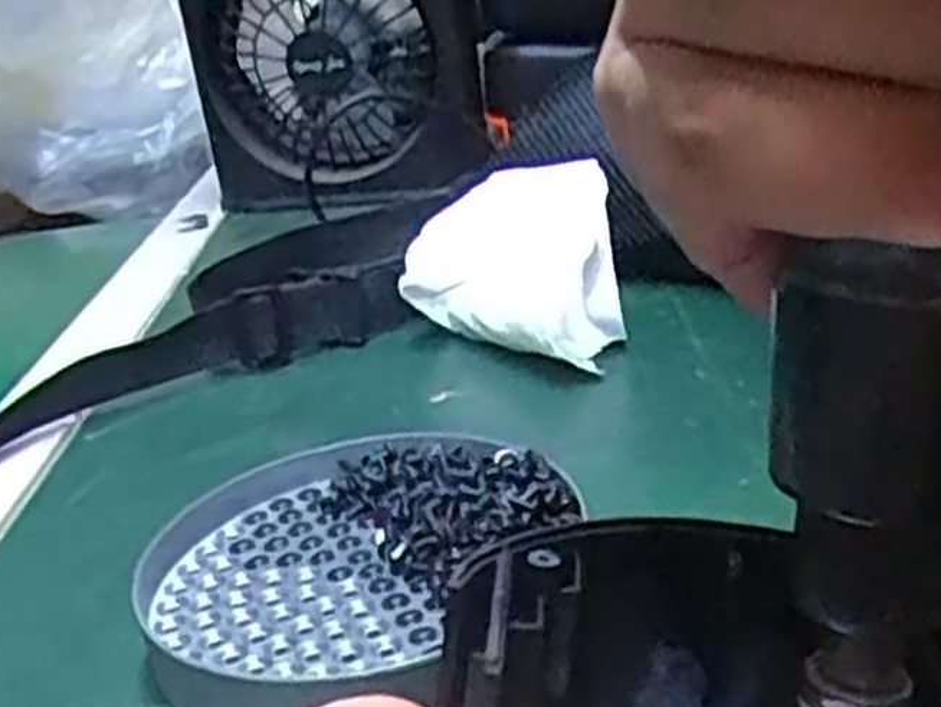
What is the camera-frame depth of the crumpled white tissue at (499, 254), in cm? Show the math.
Edge pixels: (397, 288), (619, 288)
Physical span across the view ≈ 8.8 cm
Span in pixels = 619 - 397 = 222 px
Focal length ≈ 1140 px
Depth = focal length * physical span / span in pixels = 1140 * 8.8 / 222 = 45.2 cm
